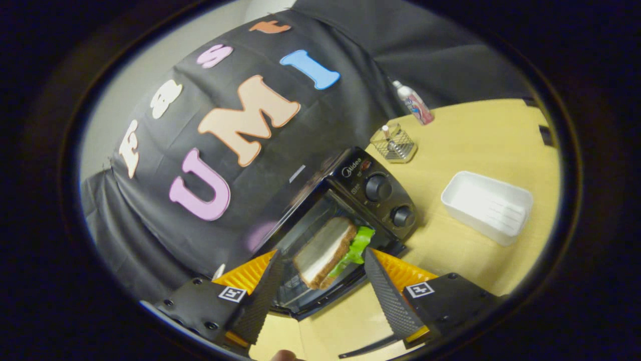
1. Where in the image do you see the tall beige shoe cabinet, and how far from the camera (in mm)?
not visible
2. What's the camera's distance to the spot at pixel <435, 87> in mm? Digits only.
580
3. Locate a pink-and-white bottle with one point.
<413, 102>
4. Where in the image can you see the black toaster oven?
<373, 187>
